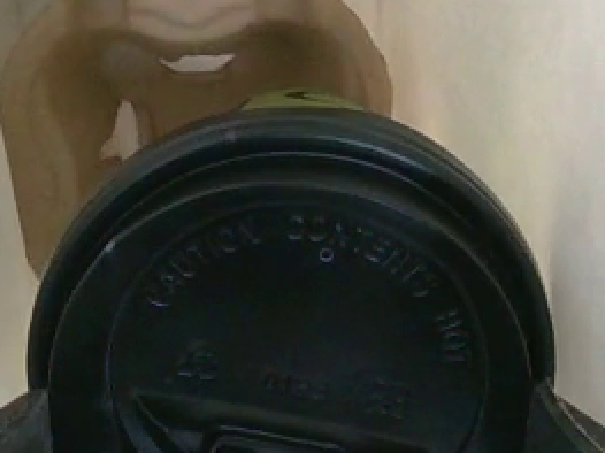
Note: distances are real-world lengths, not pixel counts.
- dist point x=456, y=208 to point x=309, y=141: 0.025m
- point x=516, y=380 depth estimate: 0.142m
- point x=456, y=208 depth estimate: 0.139m
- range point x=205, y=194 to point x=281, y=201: 0.011m
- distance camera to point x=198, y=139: 0.137m
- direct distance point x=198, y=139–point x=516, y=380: 0.062m
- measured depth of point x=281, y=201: 0.133m
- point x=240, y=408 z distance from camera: 0.143m
